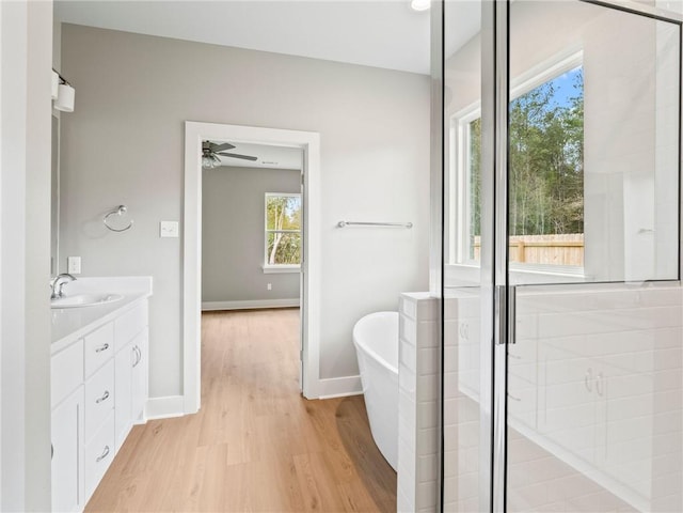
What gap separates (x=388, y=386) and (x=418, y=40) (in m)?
2.30

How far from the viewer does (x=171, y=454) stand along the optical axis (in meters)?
2.04

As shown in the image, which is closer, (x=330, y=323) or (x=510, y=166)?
(x=510, y=166)

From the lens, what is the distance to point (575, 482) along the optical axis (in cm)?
105

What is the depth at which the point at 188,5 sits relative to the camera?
218cm

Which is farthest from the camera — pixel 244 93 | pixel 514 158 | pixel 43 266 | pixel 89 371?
pixel 244 93

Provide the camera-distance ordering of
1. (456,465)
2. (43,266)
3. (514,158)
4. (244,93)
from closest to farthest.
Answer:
(43,266) < (514,158) < (456,465) < (244,93)

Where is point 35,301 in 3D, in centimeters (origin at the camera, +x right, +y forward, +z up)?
(-54, 64, -8)

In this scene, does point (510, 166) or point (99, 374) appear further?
point (99, 374)

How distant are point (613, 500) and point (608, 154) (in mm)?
995

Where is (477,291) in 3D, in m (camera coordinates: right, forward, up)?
(0.41, 1.10, -0.10)

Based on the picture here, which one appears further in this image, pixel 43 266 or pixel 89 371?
pixel 89 371

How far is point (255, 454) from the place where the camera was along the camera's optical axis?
6.67 ft

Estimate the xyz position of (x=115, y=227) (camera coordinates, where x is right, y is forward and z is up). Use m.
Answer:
(-1.50, 2.42, 0.20)

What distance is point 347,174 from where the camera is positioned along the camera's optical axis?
9.43 feet

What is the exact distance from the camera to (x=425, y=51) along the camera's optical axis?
8.87 ft

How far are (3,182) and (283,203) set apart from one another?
245 inches

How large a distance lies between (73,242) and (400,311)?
2221 mm

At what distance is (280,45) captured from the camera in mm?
2592

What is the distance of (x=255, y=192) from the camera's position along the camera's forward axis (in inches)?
256

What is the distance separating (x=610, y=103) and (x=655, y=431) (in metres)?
0.94

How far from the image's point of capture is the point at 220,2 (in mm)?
2143

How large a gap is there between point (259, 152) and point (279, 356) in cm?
321
